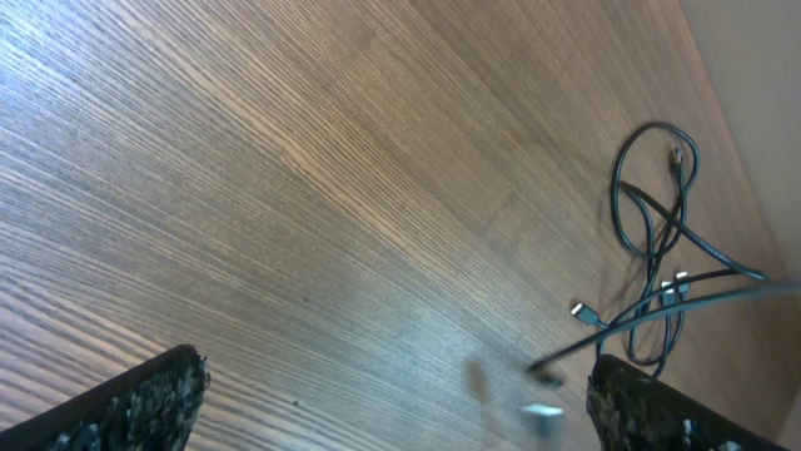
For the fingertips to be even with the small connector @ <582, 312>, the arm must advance 26.0 centimetres.
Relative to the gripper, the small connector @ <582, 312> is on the right.
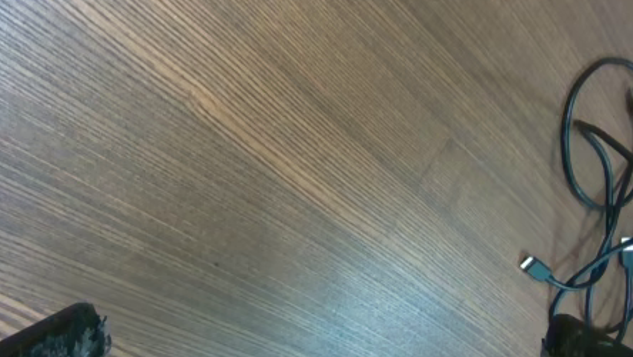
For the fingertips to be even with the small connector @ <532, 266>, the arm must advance 25.9 centimetres.
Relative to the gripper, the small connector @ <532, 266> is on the right.
